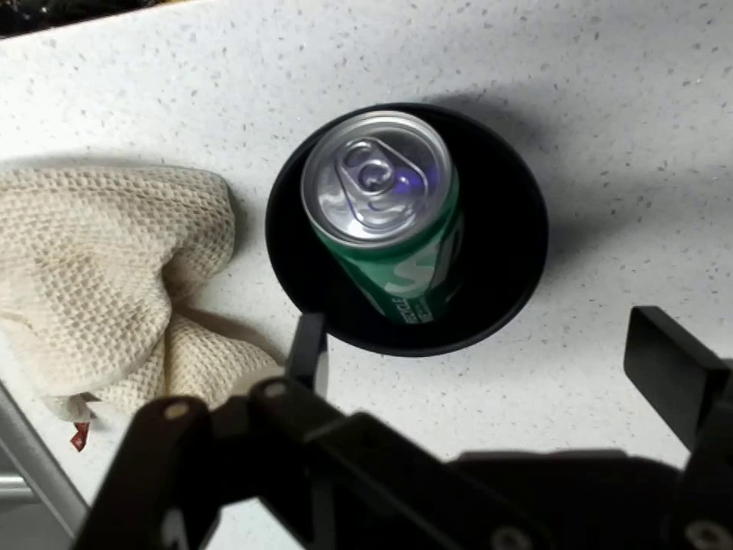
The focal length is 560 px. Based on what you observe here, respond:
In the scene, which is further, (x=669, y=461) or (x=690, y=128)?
(x=669, y=461)

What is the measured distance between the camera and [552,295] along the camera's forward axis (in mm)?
316

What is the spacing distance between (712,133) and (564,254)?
88 millimetres

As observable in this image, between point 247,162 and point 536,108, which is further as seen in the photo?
point 247,162

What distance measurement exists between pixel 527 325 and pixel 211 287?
19.0 centimetres

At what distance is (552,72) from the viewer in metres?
0.252

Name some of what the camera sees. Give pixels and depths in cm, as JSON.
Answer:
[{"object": "rumpled beige waffle-weave cloth", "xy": [85, 283], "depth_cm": 27.9}, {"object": "speckled white countertop", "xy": [642, 92], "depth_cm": 25.3}, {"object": "green drink can", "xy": [382, 222], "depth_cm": 19.9}, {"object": "black bowl", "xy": [501, 244], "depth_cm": 25.0}]

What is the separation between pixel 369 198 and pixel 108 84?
0.166 metres

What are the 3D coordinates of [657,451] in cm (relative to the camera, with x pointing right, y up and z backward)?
(19.3, -11.7, -37.0)

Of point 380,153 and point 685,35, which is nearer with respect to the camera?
point 380,153

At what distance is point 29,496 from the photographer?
670 mm

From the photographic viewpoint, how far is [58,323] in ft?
0.924

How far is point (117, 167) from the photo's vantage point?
30.3 cm

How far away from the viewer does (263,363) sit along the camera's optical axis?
0.334 meters

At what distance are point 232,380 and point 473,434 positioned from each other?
0.559ft

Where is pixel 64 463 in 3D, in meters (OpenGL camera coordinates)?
(-0.247, -0.154, -0.461)

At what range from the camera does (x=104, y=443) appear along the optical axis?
434 millimetres

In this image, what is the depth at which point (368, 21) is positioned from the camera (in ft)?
0.817
